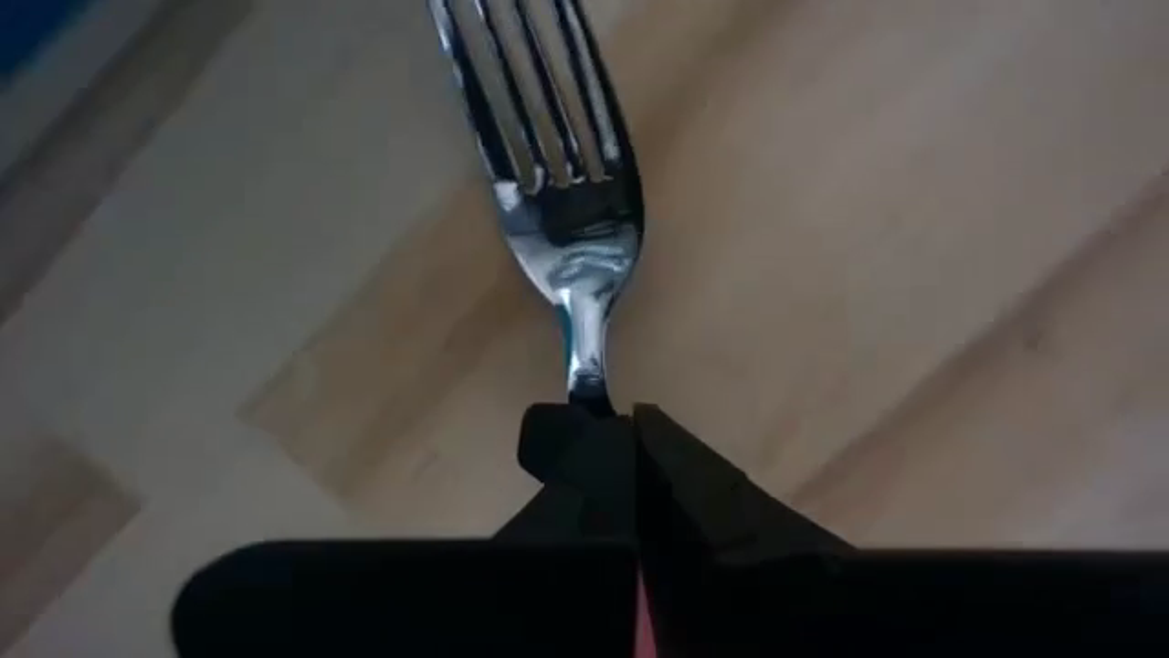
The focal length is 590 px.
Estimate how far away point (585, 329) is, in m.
0.11
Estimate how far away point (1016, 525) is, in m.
0.13
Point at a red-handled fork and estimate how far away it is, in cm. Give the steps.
Location: (554, 174)
Opposite edges: (500, 213), (635, 168)
Apparent size = √((635 - 500)² + (213 - 168)²) = 142 px
Actual size ≈ 2.5 cm
Distance = focal length · actual size / apparent size = 590 · 2.5 / 142 = 10.4 cm
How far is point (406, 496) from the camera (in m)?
0.12
